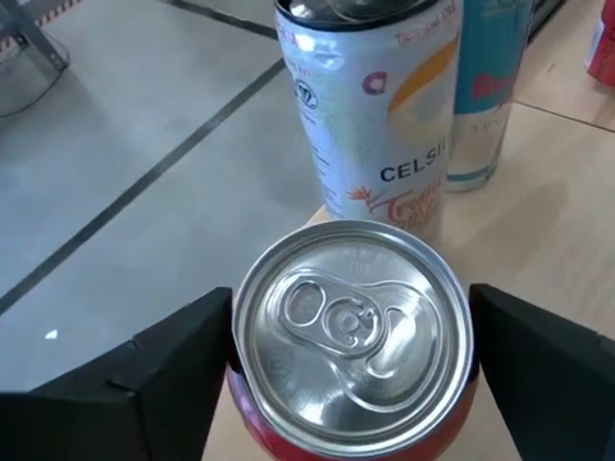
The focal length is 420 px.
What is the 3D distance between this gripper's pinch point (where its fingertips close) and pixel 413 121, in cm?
6.4

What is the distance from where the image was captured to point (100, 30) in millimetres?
2678

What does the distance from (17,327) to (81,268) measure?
11.20 inches

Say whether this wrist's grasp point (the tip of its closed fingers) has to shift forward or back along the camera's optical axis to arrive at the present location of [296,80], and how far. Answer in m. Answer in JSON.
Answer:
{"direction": "forward", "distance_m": 0.024}

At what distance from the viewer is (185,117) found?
194.6cm

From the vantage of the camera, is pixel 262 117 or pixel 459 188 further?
pixel 262 117

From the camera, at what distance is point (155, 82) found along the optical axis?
7.157 ft

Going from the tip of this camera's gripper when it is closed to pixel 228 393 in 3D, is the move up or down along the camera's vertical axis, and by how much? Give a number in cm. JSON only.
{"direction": "down", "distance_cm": 6.5}

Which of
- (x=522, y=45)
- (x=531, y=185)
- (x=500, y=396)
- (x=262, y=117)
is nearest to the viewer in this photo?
(x=500, y=396)

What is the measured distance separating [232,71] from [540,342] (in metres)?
2.206

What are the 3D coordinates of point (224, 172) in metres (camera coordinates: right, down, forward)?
(-0.330, -0.233, 1.672)

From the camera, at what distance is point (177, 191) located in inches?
65.82

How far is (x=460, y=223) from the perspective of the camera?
0.244m

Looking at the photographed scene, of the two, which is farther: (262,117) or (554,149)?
(262,117)

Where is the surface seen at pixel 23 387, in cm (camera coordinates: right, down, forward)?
(-90.6, 50.2, 132.5)

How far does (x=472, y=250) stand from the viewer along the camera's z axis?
0.233m

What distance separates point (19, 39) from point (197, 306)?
323.3 centimetres

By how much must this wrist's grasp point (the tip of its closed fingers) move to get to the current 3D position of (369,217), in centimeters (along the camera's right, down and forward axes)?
(1.4, -2.6, 6.3)

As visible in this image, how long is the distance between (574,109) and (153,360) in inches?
14.85

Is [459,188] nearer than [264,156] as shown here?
Yes

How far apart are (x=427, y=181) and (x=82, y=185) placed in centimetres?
198.1

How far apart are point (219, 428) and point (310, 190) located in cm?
133.1

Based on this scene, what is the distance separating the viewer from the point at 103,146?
196.8 cm

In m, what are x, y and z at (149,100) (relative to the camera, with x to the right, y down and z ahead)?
(-0.794, -0.653, 2.099)

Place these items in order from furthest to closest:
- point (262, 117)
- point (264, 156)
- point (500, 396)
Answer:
point (262, 117) → point (264, 156) → point (500, 396)

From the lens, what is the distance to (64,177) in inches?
74.77

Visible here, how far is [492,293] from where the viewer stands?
0.098m
